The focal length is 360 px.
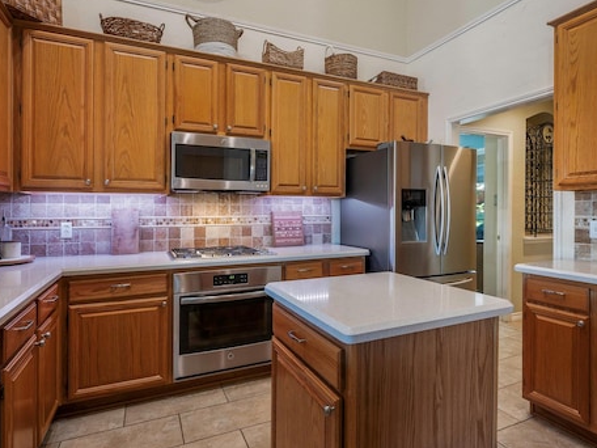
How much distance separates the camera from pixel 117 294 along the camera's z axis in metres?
2.22

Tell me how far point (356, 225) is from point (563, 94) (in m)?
1.75

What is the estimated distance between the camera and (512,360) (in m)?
3.05

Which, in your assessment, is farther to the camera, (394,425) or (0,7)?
(0,7)

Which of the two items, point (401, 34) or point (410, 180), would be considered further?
point (401, 34)

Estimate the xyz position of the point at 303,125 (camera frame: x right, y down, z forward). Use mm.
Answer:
(38, -850, 3038)

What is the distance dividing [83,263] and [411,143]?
8.21 feet

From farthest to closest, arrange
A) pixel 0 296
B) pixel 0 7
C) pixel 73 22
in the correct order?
pixel 73 22 → pixel 0 7 → pixel 0 296

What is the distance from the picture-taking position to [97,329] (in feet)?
7.20

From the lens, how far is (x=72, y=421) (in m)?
2.19

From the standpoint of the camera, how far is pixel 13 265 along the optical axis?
218cm

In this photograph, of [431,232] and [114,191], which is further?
[431,232]

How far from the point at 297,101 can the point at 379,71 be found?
134cm

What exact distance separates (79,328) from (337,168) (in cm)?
224

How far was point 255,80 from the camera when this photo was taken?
2.84 metres

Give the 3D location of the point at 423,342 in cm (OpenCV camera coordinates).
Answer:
(39, 37, 116)

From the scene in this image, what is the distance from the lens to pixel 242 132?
2821 millimetres

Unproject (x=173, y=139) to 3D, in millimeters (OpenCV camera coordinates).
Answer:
(-899, -610, 2550)

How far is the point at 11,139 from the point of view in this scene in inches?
85.7

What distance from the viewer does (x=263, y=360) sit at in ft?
8.78

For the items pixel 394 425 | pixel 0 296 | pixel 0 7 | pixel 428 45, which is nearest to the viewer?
pixel 394 425

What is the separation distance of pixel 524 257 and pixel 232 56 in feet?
12.0

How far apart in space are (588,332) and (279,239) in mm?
2176
